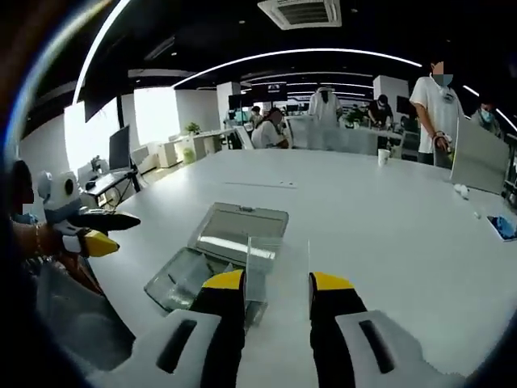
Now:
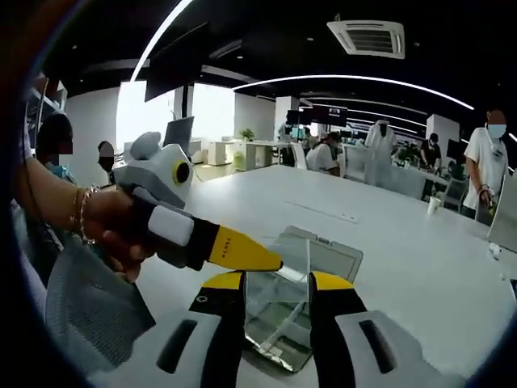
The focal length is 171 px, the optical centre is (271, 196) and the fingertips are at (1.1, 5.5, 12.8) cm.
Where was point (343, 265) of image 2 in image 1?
[270, 229]
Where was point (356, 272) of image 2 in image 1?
[283, 232]
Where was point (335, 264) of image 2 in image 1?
[261, 230]
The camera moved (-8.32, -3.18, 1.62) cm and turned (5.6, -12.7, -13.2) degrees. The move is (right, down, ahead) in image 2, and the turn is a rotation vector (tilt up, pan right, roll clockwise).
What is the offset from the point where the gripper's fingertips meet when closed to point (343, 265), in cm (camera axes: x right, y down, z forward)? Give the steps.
In image 1: (270, 229)
Lens distortion: too large to triangulate
Depth by eye ≈ 26.0 cm
Right of the camera ≈ 12.5 cm
Down from the camera ≈ 11.9 cm
Offset = (right, down, depth) − fingertips = (12.5, 11.9, 26.0) − (1.1, 5.5, 12.8) = (11.4, 6.4, 13.2) cm
If I closed now, would that point be between the fingertips? no
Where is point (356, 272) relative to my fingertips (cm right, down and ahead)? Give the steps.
In image 1: (283, 232)
Lens distortion: too large to triangulate
Depth by eye ≈ 24.4 cm
Right of the camera ≈ 14.5 cm
Down from the camera ≈ 12.8 cm
Offset = (right, down, depth) − fingertips = (14.5, 12.8, 24.4) − (1.1, 5.5, 12.8) = (13.4, 7.3, 11.6) cm
If I closed now, would that point be between the fingertips? no
